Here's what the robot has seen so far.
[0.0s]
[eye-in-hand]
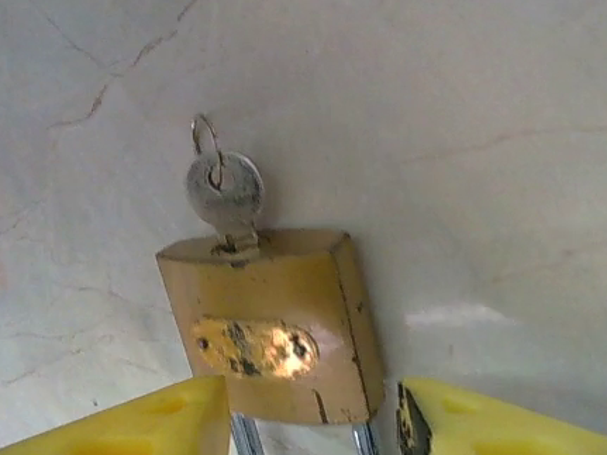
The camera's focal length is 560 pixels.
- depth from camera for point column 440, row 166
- 10.3 cm
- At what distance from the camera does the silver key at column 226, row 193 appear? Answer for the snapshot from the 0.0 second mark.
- 11.9 cm
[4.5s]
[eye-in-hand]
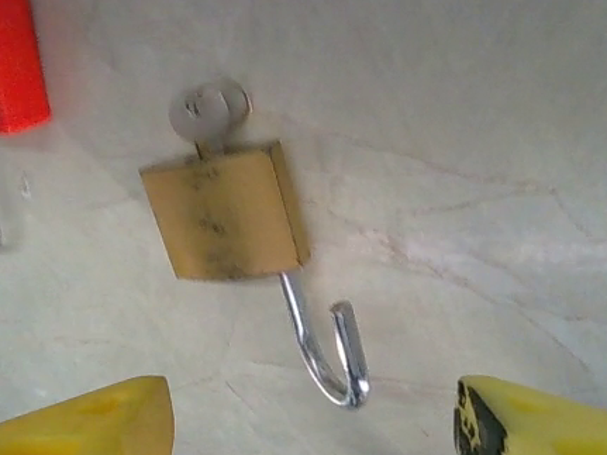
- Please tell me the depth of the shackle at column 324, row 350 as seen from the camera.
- 19.6 cm
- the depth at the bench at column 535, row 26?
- 13.1 cm
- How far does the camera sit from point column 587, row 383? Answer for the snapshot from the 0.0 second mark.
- 10.4 cm
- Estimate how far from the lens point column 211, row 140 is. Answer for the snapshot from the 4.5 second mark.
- 17.7 cm
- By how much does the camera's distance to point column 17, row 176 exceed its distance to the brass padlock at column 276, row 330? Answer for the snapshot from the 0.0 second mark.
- 5.4 cm
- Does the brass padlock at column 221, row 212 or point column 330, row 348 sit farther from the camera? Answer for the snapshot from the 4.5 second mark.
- point column 330, row 348
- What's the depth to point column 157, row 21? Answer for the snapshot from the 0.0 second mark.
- 12.3 cm
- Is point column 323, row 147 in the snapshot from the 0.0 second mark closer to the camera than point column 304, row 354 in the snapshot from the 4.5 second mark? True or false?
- true
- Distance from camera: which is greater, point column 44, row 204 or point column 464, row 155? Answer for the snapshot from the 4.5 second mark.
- point column 44, row 204
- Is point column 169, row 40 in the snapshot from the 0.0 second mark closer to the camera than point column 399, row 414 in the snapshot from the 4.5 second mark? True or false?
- true
